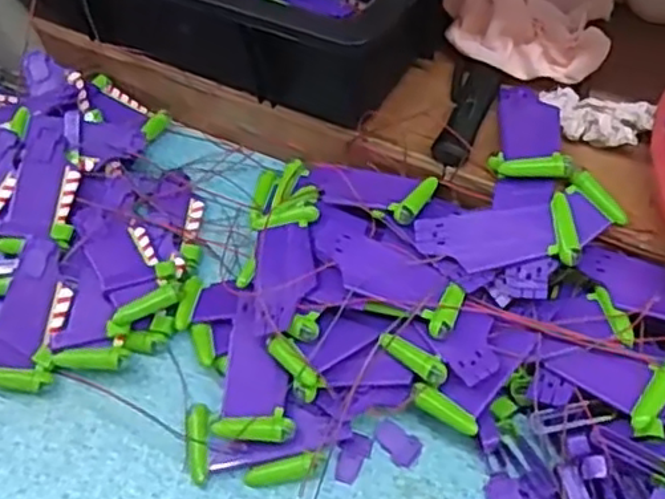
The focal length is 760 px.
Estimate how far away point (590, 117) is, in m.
0.467
